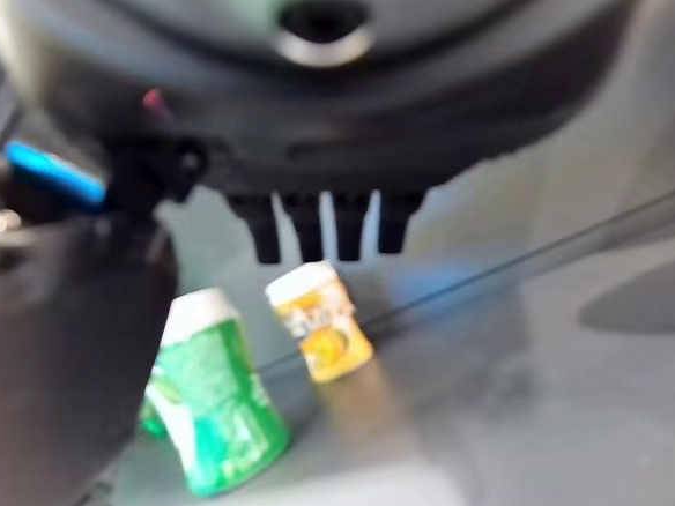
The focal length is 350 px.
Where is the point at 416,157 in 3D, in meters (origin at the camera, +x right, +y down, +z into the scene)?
(0.014, -0.016, 0.061)

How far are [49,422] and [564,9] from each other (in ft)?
0.27

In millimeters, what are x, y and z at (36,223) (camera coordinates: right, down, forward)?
(-42, -4, 49)

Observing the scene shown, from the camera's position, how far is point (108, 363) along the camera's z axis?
2.00 inches

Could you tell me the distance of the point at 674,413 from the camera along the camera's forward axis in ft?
0.22

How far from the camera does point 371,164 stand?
0.06 m

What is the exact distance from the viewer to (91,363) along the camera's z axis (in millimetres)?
49

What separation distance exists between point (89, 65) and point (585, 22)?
2.37 inches

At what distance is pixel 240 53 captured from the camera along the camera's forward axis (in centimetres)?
4.3

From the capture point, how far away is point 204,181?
6.5cm

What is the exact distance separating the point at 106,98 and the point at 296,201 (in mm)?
64

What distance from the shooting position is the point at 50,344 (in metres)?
0.04

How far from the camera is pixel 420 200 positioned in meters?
0.10

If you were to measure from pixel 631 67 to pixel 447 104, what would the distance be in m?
0.28

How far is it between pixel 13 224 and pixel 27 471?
33 millimetres

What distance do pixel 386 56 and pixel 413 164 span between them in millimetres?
23

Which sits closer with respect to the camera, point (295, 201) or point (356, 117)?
point (356, 117)

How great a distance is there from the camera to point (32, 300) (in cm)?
4.1

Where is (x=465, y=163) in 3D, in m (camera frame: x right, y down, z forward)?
(0.023, -0.016, 0.065)

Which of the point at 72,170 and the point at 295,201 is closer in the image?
the point at 72,170
